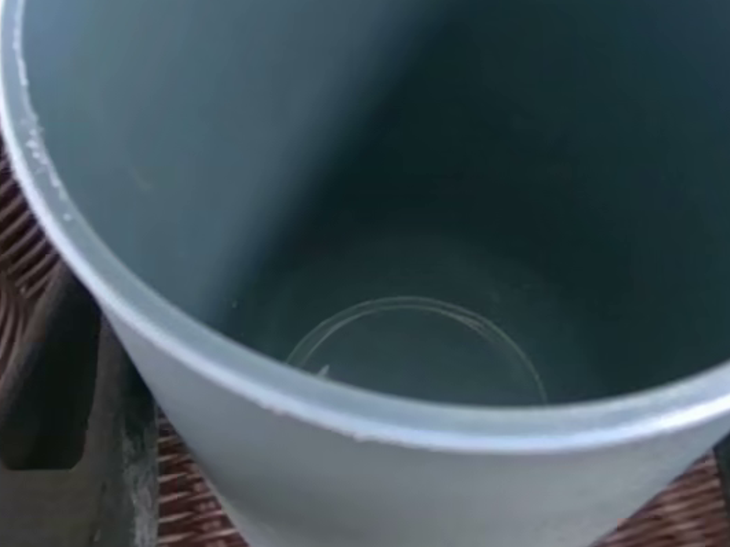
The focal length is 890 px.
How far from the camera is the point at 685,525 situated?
0.846 ft

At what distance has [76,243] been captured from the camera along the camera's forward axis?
0.198ft

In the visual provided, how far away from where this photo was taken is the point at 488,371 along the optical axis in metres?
0.159

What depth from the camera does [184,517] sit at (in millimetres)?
257

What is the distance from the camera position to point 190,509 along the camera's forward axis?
259 mm
